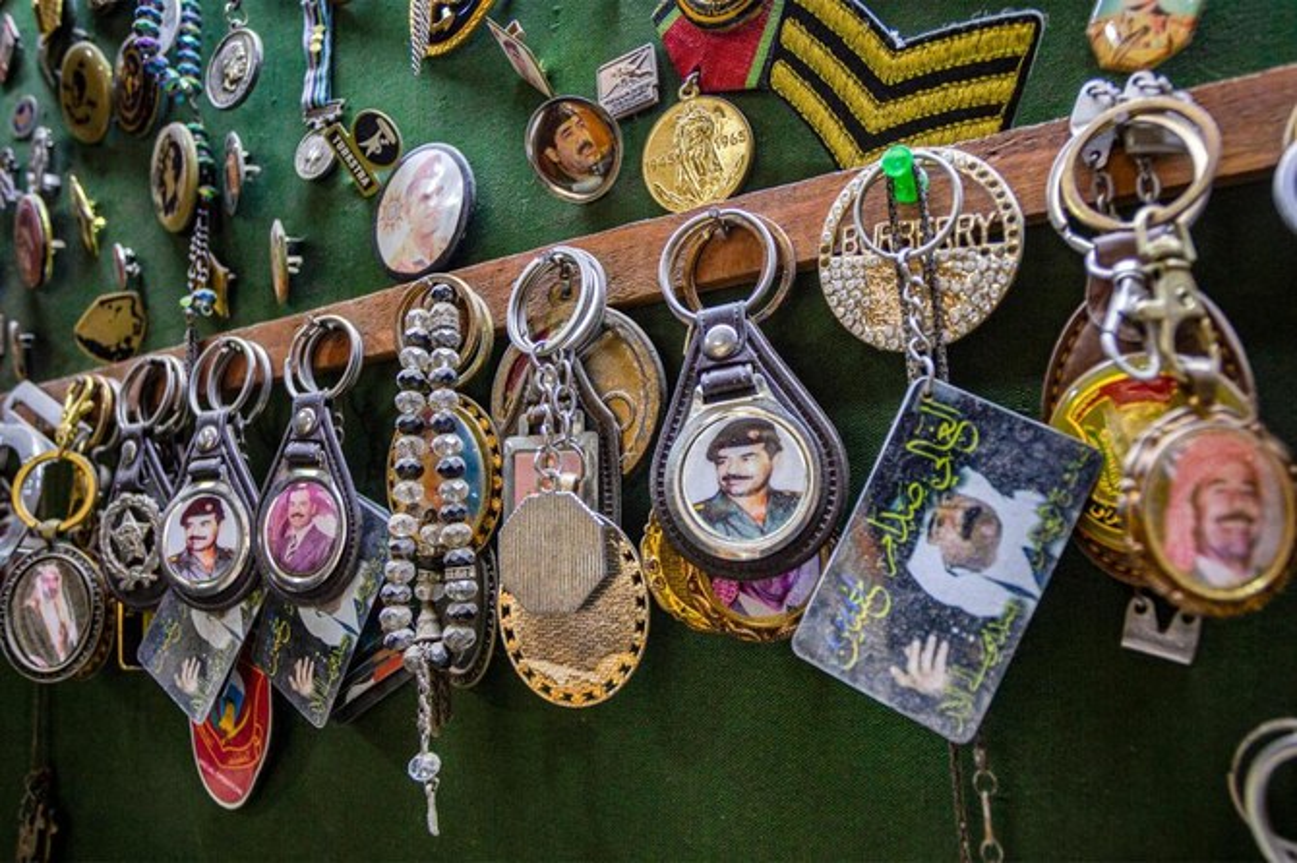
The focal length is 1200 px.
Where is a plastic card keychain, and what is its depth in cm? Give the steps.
Location: (943, 502)
Edge pixels: (943, 153), (943, 734)
Apparent size = 734 - 153 = 581 px
Real size: about 11.2 cm
Distance = focal length * real size / apparent size = 1200 * 11.2 / 581 = 23.1 cm
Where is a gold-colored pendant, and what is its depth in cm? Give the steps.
Location: (1114, 436)
Edge pixels: (1096, 562), (1141, 355)
Apparent size = sqrt((1141 - 1096)^2 + (562 - 355)^2) = 212 px
Real size: about 4.0 cm
Distance = focal length * real size / apparent size = 1200 * 4.0 / 212 = 22.6 cm
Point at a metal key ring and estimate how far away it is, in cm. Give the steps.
Location: (1156, 115)
Edge pixels: (1048, 196), (1218, 128)
Apparent size = sqrt((1218 - 1048)^2 + (196 - 128)^2) = 183 px
Real size: about 3.4 cm
Distance = focal length * real size / apparent size = 1200 * 3.4 / 183 = 22.3 cm
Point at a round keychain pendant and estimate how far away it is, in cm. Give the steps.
Location: (955, 256)
Edge pixels: (825, 293), (1021, 215)
Apparent size = sqrt((1021 - 825)^2 + (293 - 215)^2) = 211 px
Real size: about 4.4 cm
Distance = focal length * real size / apparent size = 1200 * 4.4 / 211 = 25.0 cm
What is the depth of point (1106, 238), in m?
0.224
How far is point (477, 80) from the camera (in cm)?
34.4
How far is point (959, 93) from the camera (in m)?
0.261
